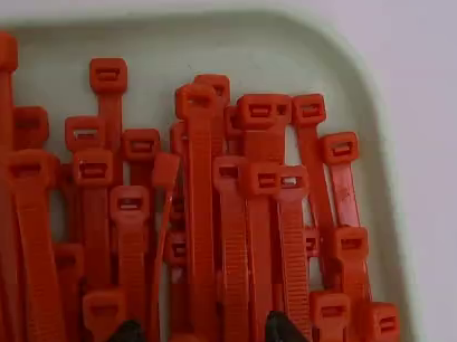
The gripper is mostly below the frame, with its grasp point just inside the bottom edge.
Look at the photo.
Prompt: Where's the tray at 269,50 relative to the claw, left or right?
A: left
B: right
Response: B

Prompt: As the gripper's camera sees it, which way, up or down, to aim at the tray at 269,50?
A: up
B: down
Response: A

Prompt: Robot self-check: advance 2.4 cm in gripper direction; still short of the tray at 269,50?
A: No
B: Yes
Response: B

